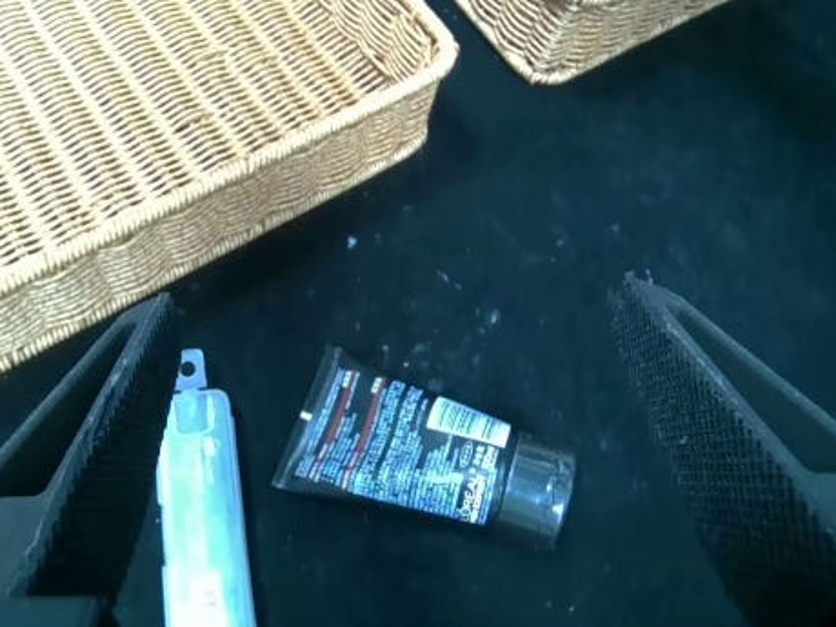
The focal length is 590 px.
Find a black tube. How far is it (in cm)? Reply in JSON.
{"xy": [389, 446], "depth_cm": 27.1}
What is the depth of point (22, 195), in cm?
31.7
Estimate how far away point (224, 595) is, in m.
0.250
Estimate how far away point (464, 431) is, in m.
0.262
